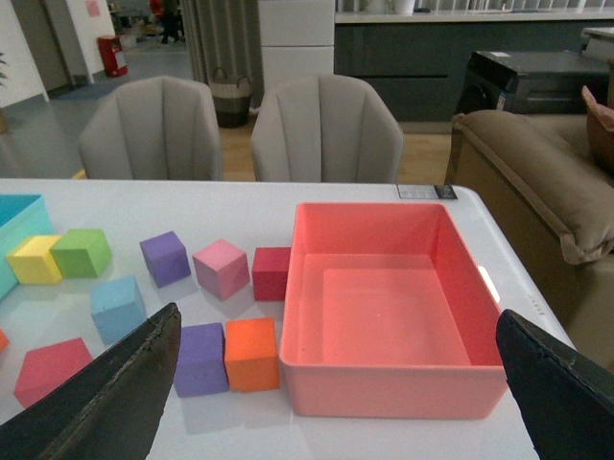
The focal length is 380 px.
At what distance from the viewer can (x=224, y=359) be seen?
0.433m

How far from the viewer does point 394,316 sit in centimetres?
55.8

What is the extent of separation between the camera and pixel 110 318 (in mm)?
504

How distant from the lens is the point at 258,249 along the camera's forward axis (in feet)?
1.978

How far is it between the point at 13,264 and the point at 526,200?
49.54 inches

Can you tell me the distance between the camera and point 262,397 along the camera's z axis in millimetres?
456

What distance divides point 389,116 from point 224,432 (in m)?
0.891

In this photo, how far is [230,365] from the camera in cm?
42.8

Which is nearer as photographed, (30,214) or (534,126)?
(30,214)

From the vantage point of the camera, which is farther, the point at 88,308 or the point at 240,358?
the point at 88,308

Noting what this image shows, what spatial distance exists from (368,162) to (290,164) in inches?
8.95

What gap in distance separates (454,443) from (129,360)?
1.418 feet

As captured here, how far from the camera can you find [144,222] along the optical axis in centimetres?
79.5

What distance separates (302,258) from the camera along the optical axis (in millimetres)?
629

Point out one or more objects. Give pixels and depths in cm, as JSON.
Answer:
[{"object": "white table", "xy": [384, 443], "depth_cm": 40.8}]

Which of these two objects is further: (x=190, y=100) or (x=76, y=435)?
(x=190, y=100)

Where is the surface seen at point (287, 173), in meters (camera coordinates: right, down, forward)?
(-0.058, -0.176, 1.112)

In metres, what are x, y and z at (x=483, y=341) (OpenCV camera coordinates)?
(0.211, 0.129, 0.455)
